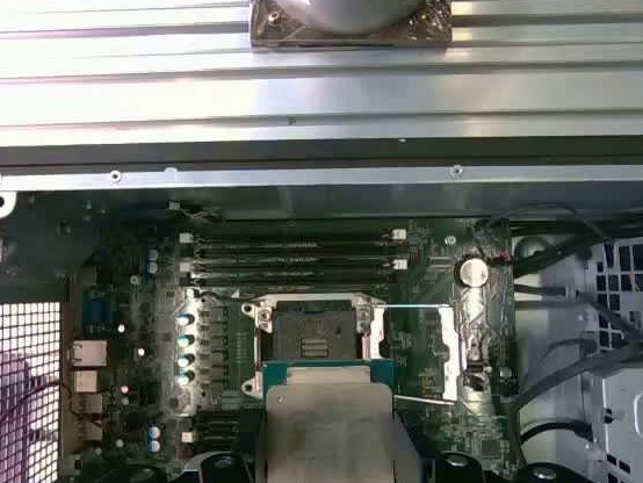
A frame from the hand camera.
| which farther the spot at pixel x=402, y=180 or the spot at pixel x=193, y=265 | the spot at pixel x=193, y=265 |
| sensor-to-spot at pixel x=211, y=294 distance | 32.6 cm |
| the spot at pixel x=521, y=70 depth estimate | 37.2 cm |
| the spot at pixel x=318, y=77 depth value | 37.1 cm |
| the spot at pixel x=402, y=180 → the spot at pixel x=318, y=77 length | 21.6 cm |
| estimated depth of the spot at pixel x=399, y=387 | 32.4 cm |
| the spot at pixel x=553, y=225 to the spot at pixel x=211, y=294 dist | 25.9 cm |
